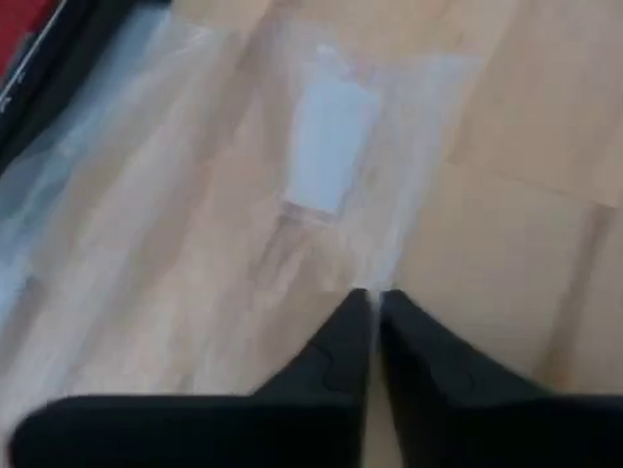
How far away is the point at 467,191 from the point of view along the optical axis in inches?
4.17

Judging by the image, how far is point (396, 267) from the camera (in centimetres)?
10.7

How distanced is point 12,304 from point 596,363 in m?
0.18

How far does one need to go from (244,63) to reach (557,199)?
112mm

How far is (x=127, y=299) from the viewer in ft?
0.45

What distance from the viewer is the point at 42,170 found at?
16.3 cm

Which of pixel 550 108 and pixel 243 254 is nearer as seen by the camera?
pixel 550 108

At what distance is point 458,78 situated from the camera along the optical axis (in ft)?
0.38

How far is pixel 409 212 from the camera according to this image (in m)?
0.11

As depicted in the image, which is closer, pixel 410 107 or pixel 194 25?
pixel 410 107

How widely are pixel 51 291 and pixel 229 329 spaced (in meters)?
0.07

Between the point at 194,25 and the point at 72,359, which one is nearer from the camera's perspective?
the point at 72,359

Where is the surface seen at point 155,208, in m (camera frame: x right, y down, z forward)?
(-0.052, -0.008, 0.145)

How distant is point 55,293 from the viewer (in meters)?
0.15

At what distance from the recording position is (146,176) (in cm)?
15.1

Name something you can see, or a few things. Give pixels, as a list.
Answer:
- clear plastic bag [326, 143]

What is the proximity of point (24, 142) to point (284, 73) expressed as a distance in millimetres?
102

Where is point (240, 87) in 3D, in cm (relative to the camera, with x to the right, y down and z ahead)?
(-2.4, -5.1, 14.8)
